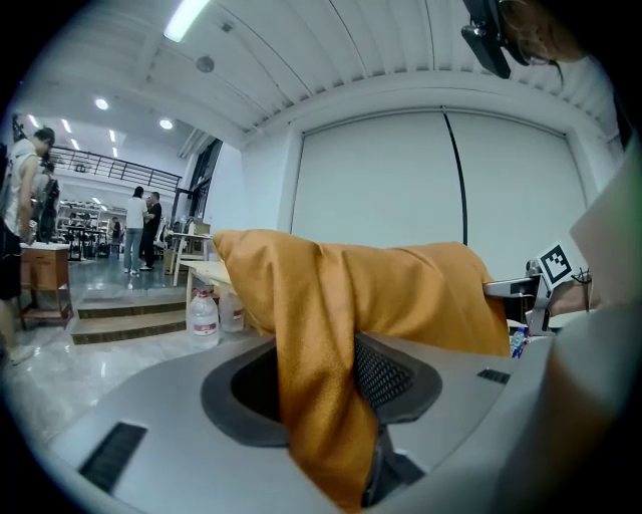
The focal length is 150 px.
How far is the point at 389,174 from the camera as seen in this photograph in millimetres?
1255

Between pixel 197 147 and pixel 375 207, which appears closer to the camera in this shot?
pixel 375 207

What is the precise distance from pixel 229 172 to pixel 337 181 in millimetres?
2193

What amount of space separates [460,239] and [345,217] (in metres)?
1.046

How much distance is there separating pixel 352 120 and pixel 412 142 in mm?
777

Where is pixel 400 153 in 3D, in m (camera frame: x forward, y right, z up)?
(1.195, 0.785, 1.031)

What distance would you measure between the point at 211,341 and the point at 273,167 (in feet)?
6.704

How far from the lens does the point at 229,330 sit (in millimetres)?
1414

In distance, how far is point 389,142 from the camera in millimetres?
1243

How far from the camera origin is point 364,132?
137.0 cm

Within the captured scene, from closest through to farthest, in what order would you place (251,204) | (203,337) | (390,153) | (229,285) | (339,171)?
1. (229,285)
2. (203,337)
3. (390,153)
4. (339,171)
5. (251,204)

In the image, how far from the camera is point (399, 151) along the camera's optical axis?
3.936ft

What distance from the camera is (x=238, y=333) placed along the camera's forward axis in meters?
1.427

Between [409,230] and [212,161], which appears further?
[212,161]

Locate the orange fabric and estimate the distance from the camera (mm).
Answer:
[321,342], 85 mm

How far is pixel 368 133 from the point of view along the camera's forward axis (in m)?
1.350

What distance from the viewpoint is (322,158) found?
63.81 inches

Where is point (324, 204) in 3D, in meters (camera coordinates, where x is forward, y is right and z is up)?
(1.587, 0.053, 0.596)
